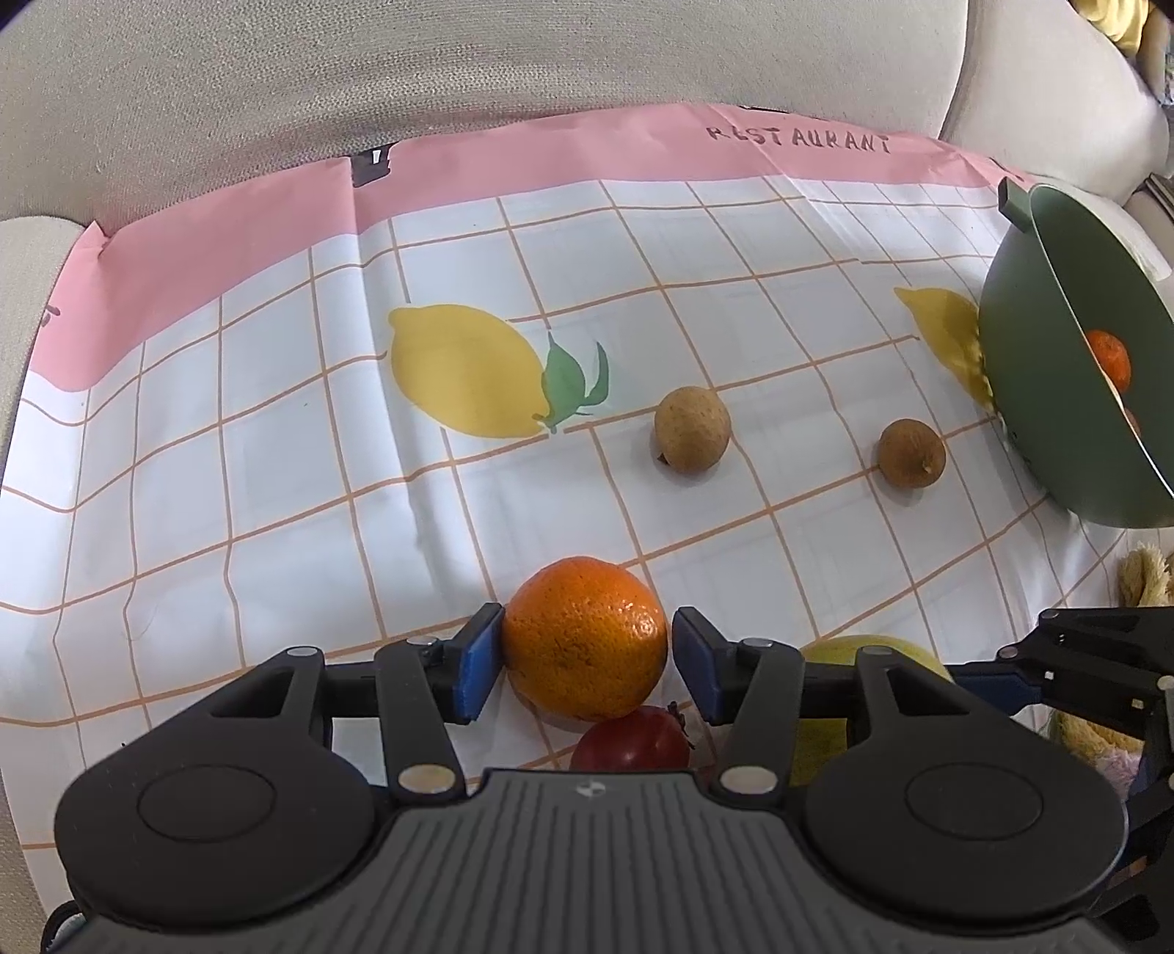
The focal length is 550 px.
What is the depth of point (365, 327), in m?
0.186
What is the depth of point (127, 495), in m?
0.160
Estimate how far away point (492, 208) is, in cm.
21.4
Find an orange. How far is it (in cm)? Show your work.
Location: (585, 634)
Edge pixels: (504, 618), (665, 658)
Apparent size = √((665 - 504)² + (658 - 618)²) = 166 px
Physical size ≈ 4.1 cm
Distance from the camera = focal length × physical size / apparent size = 550 × 4.1 / 166 = 13.6 cm
